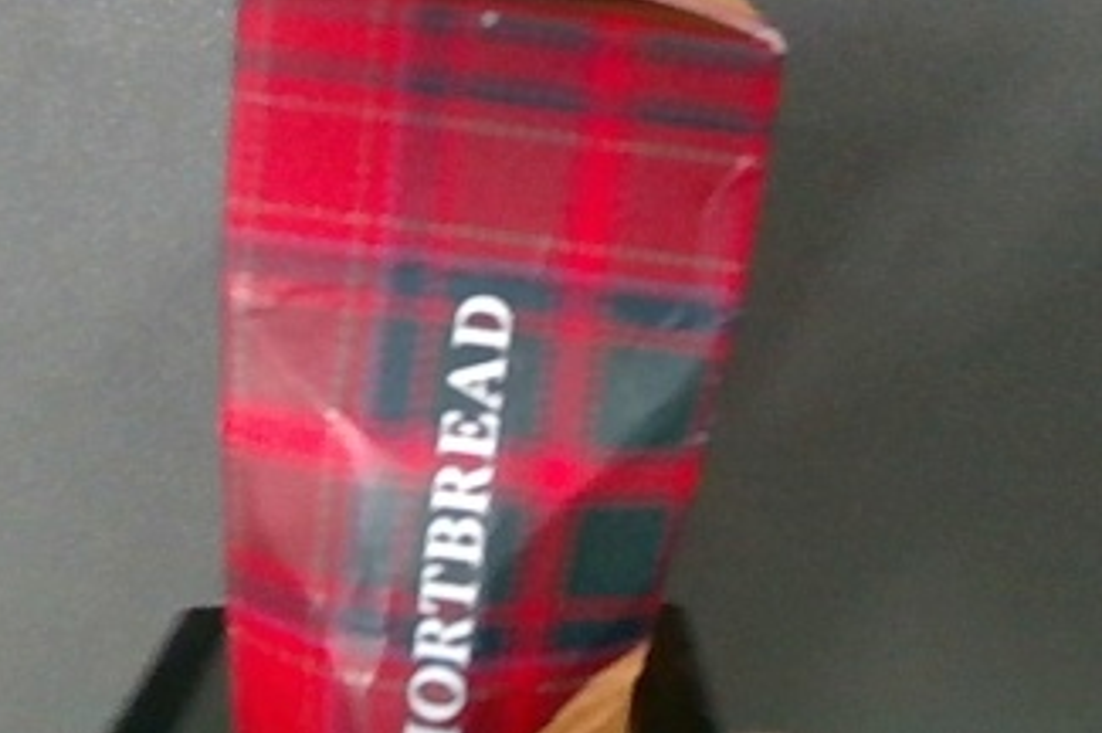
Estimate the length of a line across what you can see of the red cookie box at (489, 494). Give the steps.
Actual size: about 4.3 cm
Edge pixels: (222, 484), (690, 503)
Size in the image = sqrt((690 - 222)^2 + (503 - 484)^2) = 468 px
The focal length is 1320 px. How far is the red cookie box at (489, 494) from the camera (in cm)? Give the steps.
Depth = focal length * actual size / size in the image = 1320 * 4.3 / 468 = 12.1 cm
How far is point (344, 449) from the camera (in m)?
0.117
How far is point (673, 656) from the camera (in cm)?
13.9
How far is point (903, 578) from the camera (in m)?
0.208
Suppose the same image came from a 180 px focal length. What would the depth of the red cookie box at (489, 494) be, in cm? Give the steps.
Depth = focal length * actual size / size in the image = 180 * 4.3 / 468 = 1.7 cm
